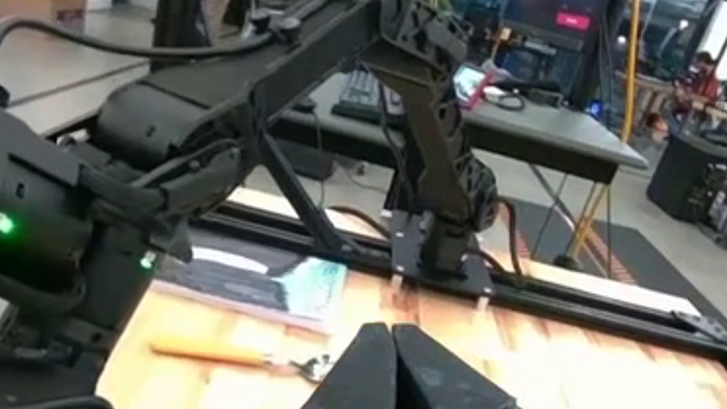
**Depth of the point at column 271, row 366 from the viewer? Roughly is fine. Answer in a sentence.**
From the lens, the point at column 271, row 366 is about 550 millimeters away.

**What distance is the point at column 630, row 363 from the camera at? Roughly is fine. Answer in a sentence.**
The point at column 630, row 363 has a depth from the camera of 730 millimeters.

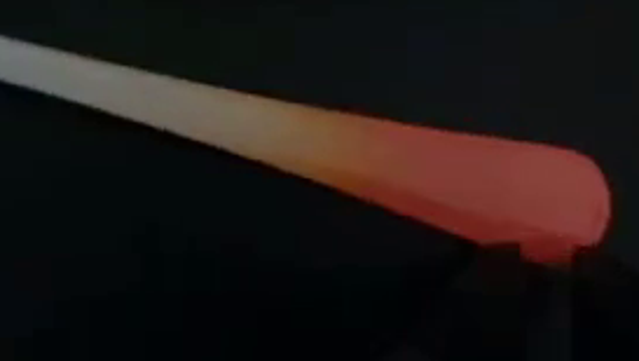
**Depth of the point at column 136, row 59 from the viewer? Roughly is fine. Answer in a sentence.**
From the lens, the point at column 136, row 59 is about 109 millimeters away.

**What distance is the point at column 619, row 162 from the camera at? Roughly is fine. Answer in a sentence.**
The point at column 619, row 162 has a depth from the camera of 122 millimeters.

